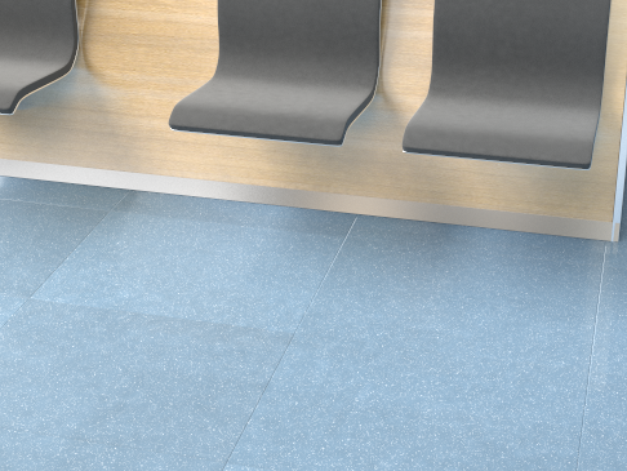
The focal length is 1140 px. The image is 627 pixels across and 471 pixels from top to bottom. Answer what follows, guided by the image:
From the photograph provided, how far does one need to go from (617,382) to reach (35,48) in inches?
80.8

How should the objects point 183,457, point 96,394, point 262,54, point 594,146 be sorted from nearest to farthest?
point 183,457 → point 96,394 → point 594,146 → point 262,54

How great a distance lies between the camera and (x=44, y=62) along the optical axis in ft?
11.7

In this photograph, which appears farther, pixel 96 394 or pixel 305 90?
pixel 305 90

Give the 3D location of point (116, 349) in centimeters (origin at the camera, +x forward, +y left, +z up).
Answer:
(290, 49, -28)

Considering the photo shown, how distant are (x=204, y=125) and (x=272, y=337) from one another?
62 centimetres

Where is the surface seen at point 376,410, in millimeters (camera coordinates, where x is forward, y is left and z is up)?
(2644, -145, -401)

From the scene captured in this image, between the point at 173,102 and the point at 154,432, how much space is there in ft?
4.16

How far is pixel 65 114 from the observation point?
366 cm

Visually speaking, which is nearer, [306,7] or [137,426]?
[137,426]

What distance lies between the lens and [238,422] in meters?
2.63

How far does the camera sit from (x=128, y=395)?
2739 millimetres

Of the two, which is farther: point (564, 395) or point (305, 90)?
point (305, 90)

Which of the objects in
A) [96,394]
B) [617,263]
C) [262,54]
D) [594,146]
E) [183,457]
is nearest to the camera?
[183,457]

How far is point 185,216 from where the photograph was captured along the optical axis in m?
3.48

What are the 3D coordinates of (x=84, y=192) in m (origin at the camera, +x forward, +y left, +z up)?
(3.63, 0.71, 0.14)

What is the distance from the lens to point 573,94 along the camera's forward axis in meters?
3.16

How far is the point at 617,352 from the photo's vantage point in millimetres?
2787

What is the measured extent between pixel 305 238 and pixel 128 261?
1.65 ft

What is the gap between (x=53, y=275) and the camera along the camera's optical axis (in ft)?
10.5

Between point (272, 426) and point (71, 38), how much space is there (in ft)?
5.12

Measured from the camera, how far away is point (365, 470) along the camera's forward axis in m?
2.47

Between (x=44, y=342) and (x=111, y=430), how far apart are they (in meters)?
0.41
